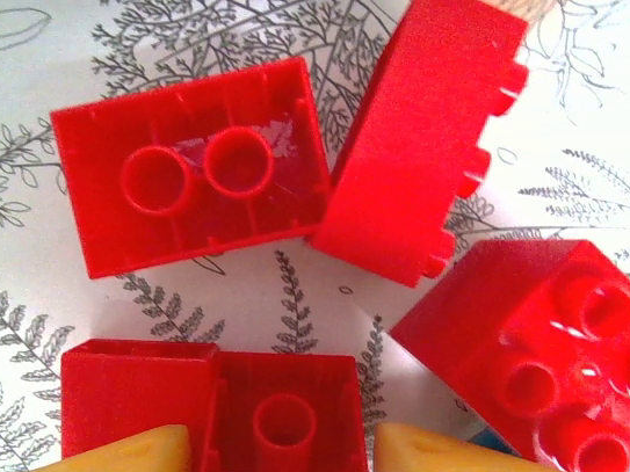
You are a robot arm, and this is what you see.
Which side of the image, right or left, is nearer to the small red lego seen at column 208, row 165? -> Left
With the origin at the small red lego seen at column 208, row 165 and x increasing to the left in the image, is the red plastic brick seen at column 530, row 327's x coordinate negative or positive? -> Negative
